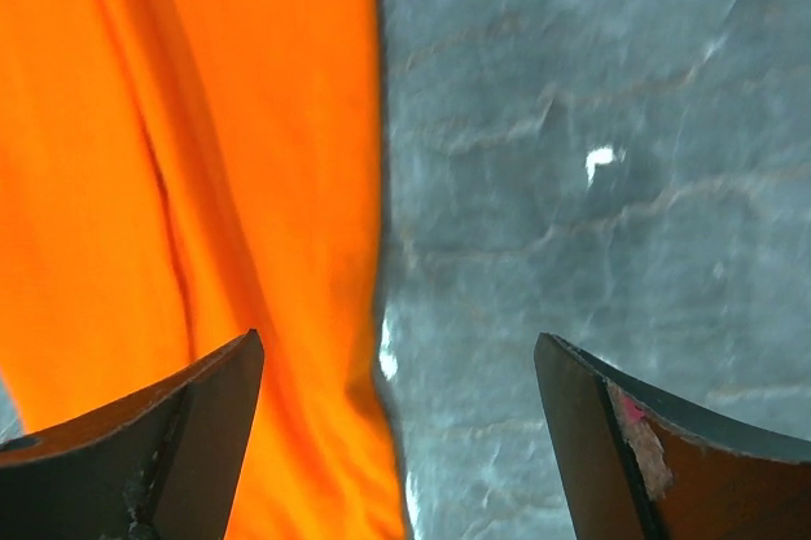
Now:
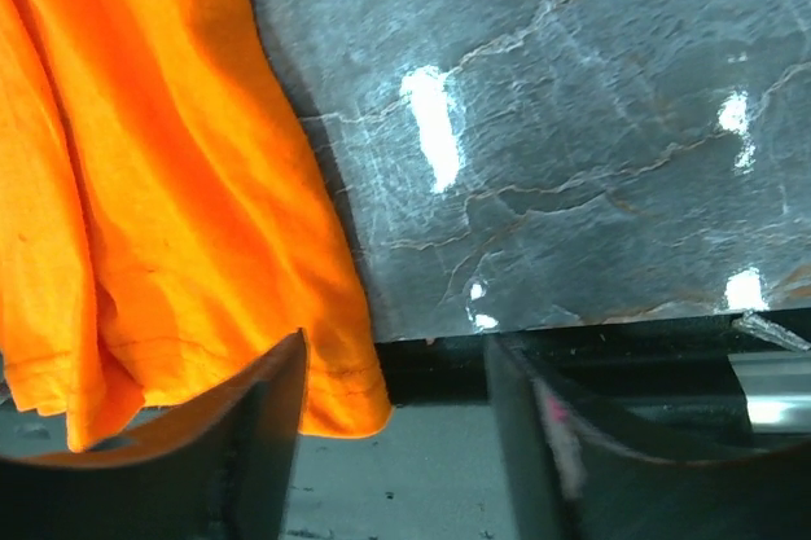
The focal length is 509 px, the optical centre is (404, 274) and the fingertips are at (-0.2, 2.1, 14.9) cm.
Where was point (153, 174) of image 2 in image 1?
[274, 442]
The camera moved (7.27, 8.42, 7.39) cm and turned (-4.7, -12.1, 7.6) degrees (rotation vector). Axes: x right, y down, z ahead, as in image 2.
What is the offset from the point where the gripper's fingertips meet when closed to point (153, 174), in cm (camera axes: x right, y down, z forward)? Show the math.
Same point in image 1: (274, 442)
Lens distortion: small
Without the rotation = (274, 442) rotated by (4.7, 12.1, -7.6) degrees = (405, 401)
Parallax in x = 405 − 153 = 252 px
Pixels from centre = 405 − 404 = 1 px
Depth = (focal length × move right − pixels from centre × move ahead) / parallax = (509 × 7.27 − 1 × 7.39) / 252 = (3700.43 − 7.39) / 252 = 3693.04 / 252 = 14.7 cm
Right of the camera = (x − centre x) × depth / focal length = (153 − 404) × 14.7 / 509 = -7.2 cm
Down from the camera = (y − centre y) × depth / focal length = (174 − 274) × 14.7 / 509 = -2.9 cm
From the fingertips = (right, down, depth) − fingertips = (-7.2, -2.9, 14.7) − (-0.2, 2.1, 14.9) = (-7.0, -5.0, -0.2) cm
Is that point where the fingertips would close? no
